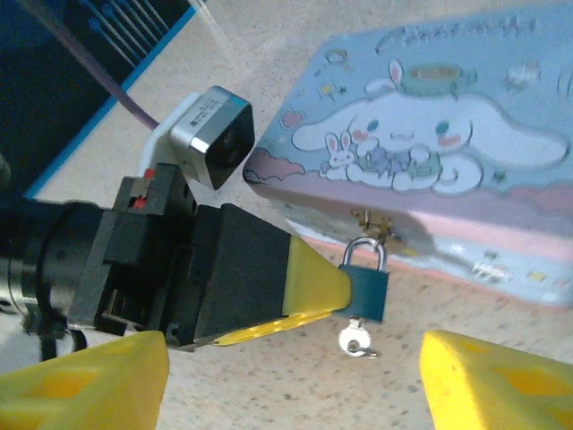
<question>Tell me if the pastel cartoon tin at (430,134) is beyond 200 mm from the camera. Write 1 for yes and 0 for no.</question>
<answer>0</answer>
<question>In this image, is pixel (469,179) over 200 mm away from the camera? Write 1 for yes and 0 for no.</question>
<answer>0</answer>
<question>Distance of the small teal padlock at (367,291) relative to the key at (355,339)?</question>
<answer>23 mm or so.</answer>
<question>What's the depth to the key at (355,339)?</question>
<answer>160 mm.</answer>
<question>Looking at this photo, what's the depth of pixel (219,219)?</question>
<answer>It's roughly 158 mm from the lens.</answer>
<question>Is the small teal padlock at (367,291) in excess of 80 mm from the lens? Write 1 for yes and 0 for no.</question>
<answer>1</answer>
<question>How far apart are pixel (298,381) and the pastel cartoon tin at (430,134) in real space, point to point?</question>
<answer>That's roughly 154 mm.</answer>
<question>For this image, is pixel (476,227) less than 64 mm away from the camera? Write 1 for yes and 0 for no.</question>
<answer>0</answer>
